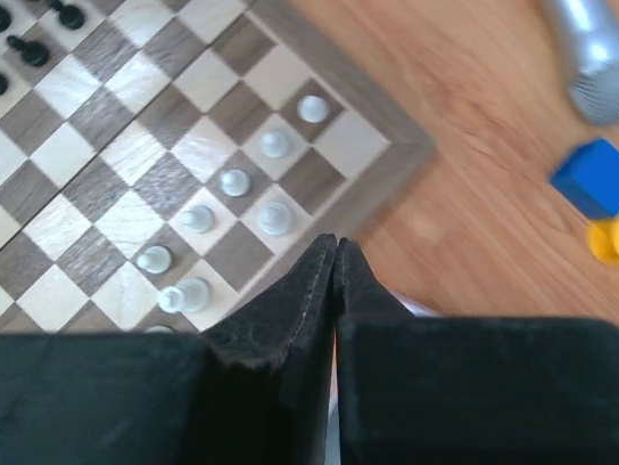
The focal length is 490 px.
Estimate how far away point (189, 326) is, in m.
0.282
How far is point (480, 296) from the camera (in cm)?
31.1
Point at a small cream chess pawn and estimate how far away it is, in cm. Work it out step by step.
Location: (184, 299)
Edge pixels: (157, 297), (209, 294)
Size in pixels = sqrt((209 - 157)**2 + (297 - 294)**2) = 52 px
Actual size ~ 3.2 cm
Depth = focal length * actual size / size in pixels = 490 * 3.2 / 52 = 30.2 cm
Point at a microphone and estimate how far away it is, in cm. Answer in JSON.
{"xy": [607, 66], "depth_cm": 28.3}
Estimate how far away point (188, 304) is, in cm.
27.9
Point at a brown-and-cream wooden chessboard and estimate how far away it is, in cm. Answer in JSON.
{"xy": [21, 222], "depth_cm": 28.5}
